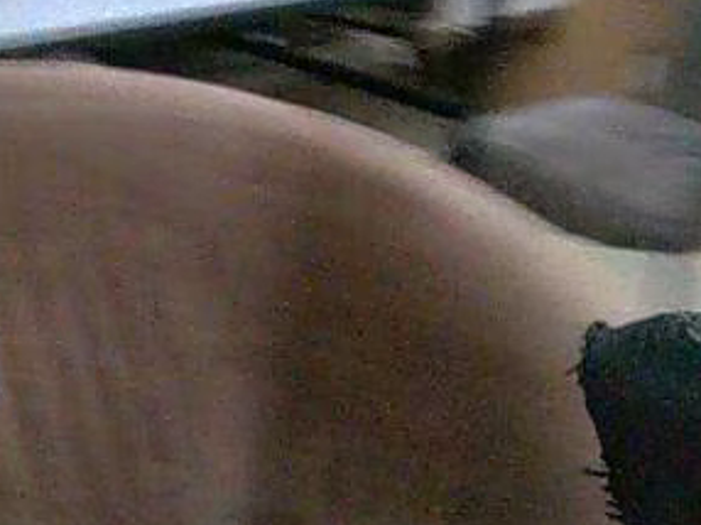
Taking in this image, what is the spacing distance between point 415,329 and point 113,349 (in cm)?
19.8

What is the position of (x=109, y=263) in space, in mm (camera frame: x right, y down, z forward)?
(-162, 2, 649)

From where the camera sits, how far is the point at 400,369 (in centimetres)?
65.6

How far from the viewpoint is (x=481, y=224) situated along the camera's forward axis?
0.677m

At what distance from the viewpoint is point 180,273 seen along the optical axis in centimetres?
66.8

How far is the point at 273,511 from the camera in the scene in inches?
27.25

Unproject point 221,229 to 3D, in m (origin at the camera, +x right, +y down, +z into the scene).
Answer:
(-0.090, -0.022, 0.680)

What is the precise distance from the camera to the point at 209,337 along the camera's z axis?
0.673 meters

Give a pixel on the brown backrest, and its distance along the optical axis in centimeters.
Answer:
[214, 315], 67.3 centimeters

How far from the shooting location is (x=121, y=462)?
65.5 centimetres

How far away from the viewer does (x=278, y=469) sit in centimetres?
68.4

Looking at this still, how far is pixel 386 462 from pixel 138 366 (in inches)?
6.90

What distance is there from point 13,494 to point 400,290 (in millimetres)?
282

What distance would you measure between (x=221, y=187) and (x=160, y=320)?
10.2 centimetres

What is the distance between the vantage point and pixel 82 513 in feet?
2.120
